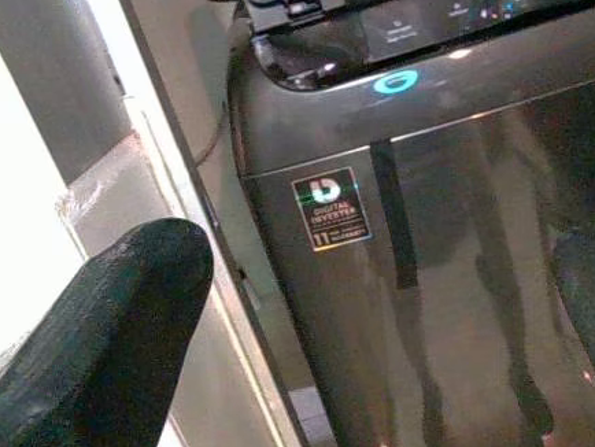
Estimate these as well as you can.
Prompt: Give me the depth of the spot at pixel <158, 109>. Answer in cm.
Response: 36.4

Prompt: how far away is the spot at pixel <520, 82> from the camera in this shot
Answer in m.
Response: 0.387

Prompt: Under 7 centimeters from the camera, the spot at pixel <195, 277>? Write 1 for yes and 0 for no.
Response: 0

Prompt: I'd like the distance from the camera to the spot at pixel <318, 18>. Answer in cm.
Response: 73.1

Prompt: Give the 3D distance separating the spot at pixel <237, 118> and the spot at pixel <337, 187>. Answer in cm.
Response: 9.1

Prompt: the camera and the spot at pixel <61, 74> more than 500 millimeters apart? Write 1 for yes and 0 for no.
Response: 0

